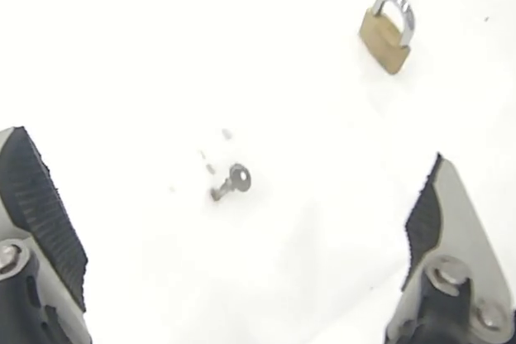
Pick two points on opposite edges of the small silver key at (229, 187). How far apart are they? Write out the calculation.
Real size ≈ 3.2 cm
Opposite edges: (218, 201), (247, 168)
Size in pixels = sqrt((247 - 218)^2 + (201 - 168)^2) = 44 px
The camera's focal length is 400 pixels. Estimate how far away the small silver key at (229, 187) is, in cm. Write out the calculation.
Depth = focal length * real size / size in pixels = 400 * 3.2 / 44 = 29.1 cm
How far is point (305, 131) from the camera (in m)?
0.30
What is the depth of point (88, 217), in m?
0.29
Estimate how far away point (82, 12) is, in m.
0.34
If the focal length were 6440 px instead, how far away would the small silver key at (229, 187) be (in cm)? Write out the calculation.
Depth = focal length * real size / size in pixels = 6440 * 3.2 / 44 = 468.4 cm
